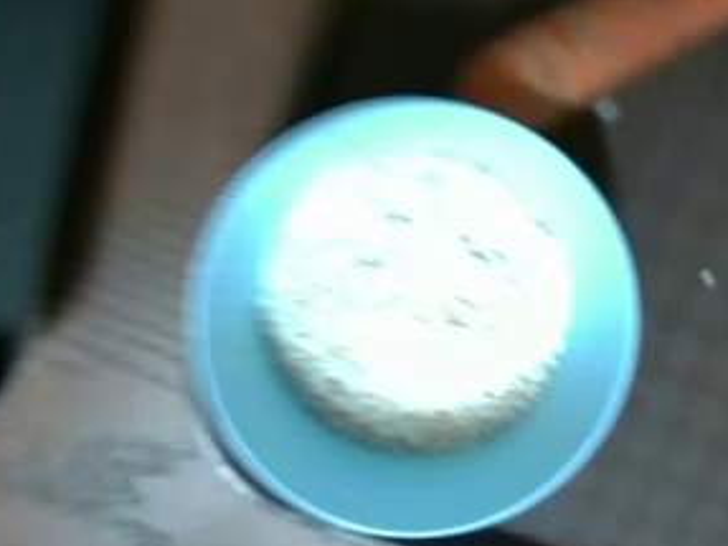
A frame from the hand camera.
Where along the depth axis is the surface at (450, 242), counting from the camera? 0.251 m
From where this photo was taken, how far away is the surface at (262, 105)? 0.262 m
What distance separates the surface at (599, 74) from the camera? 0.237 m
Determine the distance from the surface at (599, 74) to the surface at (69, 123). 0.157 m
